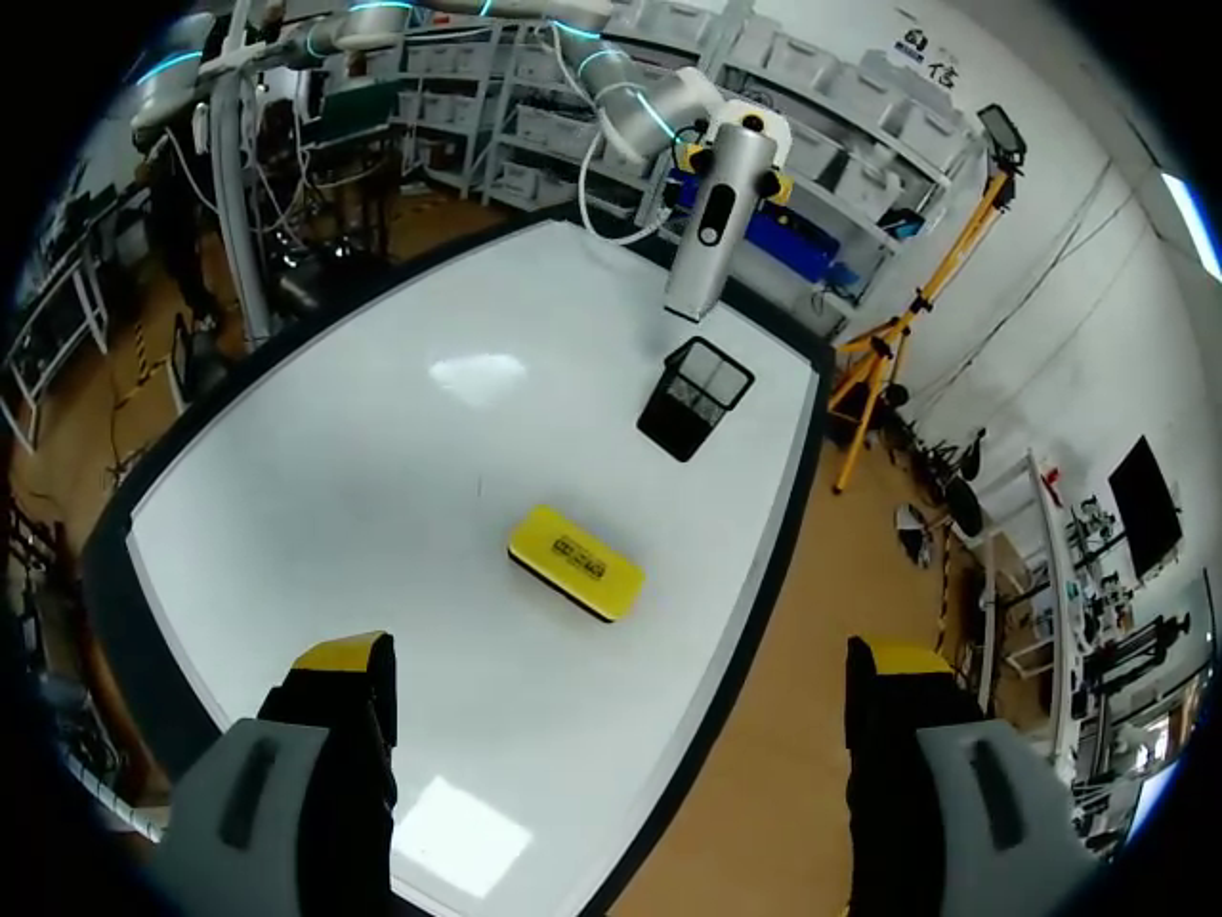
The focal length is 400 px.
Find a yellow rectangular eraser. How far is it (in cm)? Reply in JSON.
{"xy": [548, 545], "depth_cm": 31.0}
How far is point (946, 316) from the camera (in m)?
1.621
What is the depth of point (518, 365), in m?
0.442
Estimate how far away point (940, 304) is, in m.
1.605
